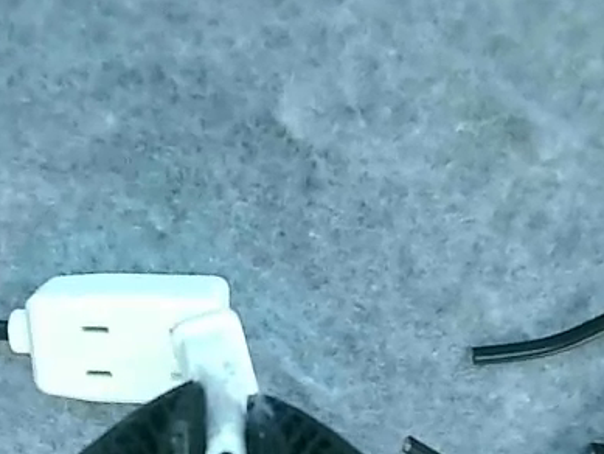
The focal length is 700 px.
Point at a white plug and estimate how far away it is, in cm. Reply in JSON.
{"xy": [95, 330], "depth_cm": 17.4}
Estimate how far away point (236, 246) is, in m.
0.19
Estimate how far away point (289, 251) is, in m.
0.19
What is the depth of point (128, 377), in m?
0.18
